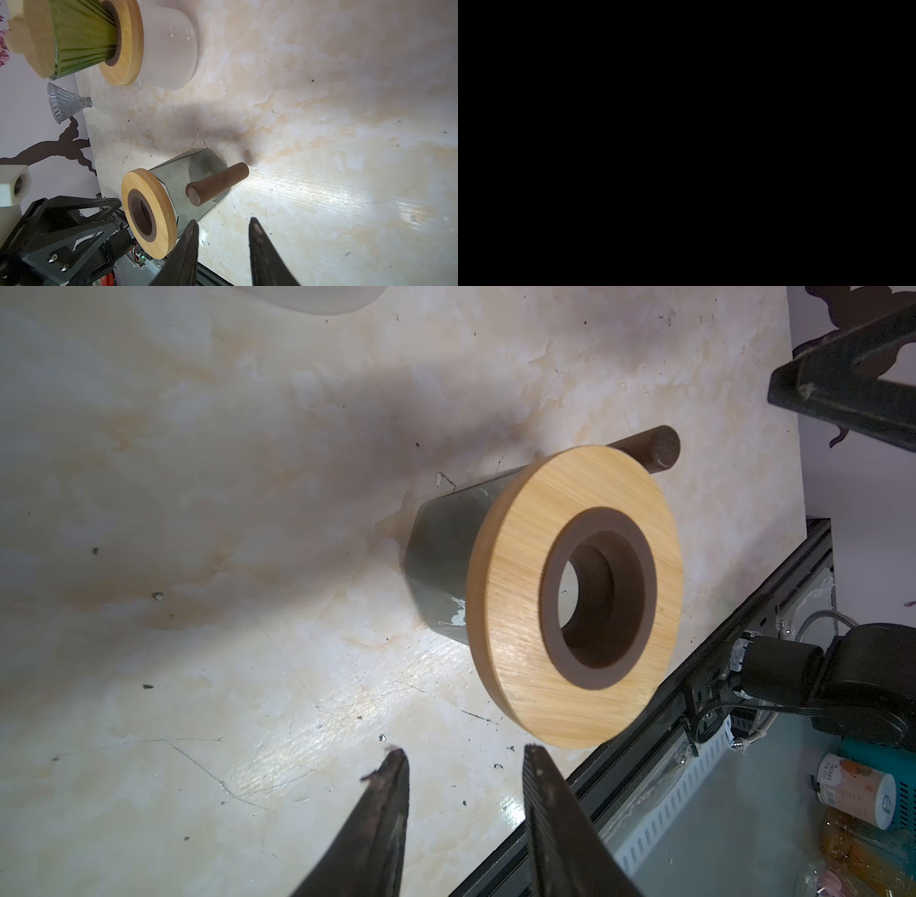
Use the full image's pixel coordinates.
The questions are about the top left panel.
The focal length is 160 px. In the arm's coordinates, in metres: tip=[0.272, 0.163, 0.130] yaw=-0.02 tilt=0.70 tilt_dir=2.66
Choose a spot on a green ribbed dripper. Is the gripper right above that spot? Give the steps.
Green ribbed dripper: pixel (81, 39)
Going straight down, the gripper lands at: (282, 165)
Gap right in the picture ≈ -0.129 m
Gap up in the picture ≈ 0.116 m
Picture right, in the arm's axes = (cos(yaw), sin(yaw)) = (cos(-0.02), sin(-0.02)) = (1.000, -0.020)
Picture up, in the arm's axes = (-sin(yaw), cos(yaw)) = (0.020, 1.000)
Move = gap right × picture right + gap up × picture up = -0.129 × (1.000, -0.020) + 0.116 × (0.020, 1.000) = (-0.127, 0.119) m
New position = tip + move = (0.272, 0.163) + (-0.127, 0.119) = (0.145, 0.282) m
Distance to move = √((-0.127)² + 0.119²) = 0.174 m
Lined up (within 0.02 m)? 0.174 ≥ 0.02, so no
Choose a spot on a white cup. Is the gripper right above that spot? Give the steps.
White cup: pixel (171, 49)
Going straight down, the gripper lands at: (282, 165)
Gap right in the picture ≈ -0.121 m
Gap up in the picture ≈ 0.127 m
Picture right, in the arm's axes = (cos(yaw), sin(yaw)) = (cos(-0.02), sin(-0.02)) = (1.000, -0.020)
Picture up, in the arm's axes = (-sin(yaw), cos(yaw)) = (0.020, 1.000)
Move = gap right × picture right + gap up × picture up = -0.121 × (1.000, -0.020) + 0.127 × (0.020, 1.000) = (-0.118, 0.129) m
New position = tip + move = (0.272, 0.163) + (-0.118, 0.129) = (0.154, 0.292) m
Distance to move = √((-0.118)² + 0.129²) = 0.175 m
Lined up (within 0.02 m)? 0.175 ≥ 0.02, so no
